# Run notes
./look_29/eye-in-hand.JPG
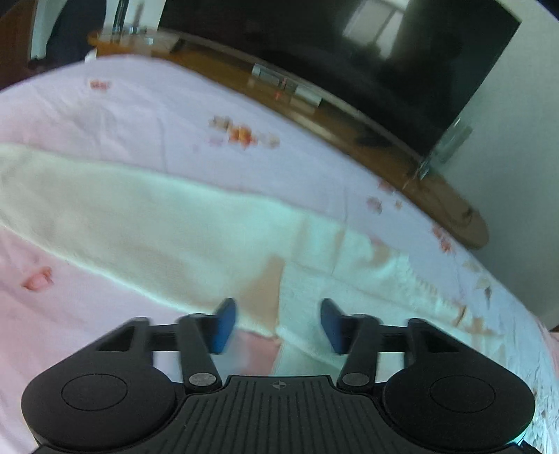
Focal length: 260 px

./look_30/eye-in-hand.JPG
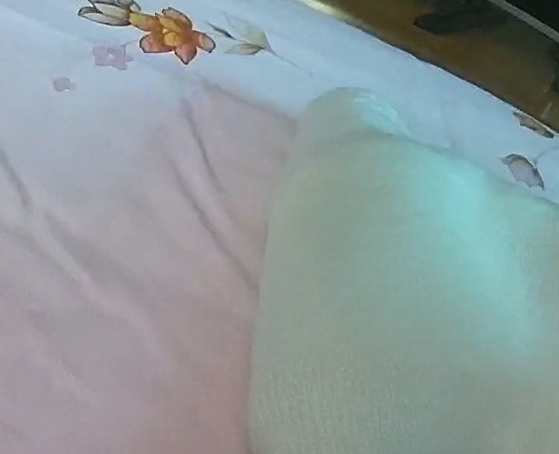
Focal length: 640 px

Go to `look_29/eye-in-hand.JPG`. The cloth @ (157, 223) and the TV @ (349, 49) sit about 31.4 inches from each other.
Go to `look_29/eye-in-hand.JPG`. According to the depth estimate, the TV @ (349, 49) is 24.9 inches from the camera.
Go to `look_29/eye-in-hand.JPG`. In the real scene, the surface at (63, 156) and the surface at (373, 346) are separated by 11.7 inches, point to point.
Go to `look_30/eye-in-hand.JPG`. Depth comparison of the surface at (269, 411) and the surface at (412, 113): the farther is the surface at (412, 113).
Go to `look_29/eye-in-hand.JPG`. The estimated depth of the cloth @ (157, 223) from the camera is 7.8 inches.
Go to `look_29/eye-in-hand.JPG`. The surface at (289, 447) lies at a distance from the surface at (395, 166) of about 34.3 inches.
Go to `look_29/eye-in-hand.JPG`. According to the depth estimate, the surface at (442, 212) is 29.1 inches from the camera.
